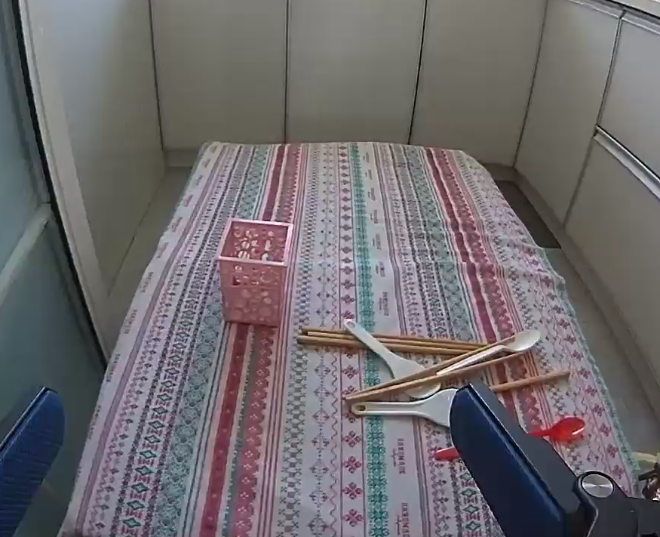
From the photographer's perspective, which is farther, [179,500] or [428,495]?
[428,495]

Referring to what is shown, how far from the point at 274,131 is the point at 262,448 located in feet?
3.82

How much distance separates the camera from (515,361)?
0.54 m

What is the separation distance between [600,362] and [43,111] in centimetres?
118.9

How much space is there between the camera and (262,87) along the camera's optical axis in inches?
51.94

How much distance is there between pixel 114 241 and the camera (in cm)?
102.4

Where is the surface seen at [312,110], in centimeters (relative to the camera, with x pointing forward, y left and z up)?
(137.6, 4.5, 48.3)

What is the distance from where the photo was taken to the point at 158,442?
0.41 metres

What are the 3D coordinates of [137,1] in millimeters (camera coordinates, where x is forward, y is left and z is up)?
(1016, 490, 715)

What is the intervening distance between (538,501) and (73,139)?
91.0 cm

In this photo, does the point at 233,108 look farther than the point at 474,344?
Yes

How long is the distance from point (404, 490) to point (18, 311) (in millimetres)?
431

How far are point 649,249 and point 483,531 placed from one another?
816mm

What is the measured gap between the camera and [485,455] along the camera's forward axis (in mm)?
98

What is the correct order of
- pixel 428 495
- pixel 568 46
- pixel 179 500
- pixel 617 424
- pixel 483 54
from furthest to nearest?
pixel 483 54 → pixel 568 46 → pixel 617 424 → pixel 428 495 → pixel 179 500

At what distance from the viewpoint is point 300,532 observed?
36.0 centimetres

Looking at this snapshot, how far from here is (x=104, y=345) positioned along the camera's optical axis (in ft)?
2.14

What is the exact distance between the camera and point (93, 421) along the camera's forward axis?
41.2cm

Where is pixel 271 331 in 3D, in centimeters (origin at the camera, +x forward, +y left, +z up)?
(54.2, 6.8, -7.5)

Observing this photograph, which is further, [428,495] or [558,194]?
[558,194]

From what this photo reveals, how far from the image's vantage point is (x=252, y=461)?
41.0cm

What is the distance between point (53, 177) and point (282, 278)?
29.7 centimetres

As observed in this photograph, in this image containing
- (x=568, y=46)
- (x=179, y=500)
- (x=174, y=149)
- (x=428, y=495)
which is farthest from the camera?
(x=174, y=149)
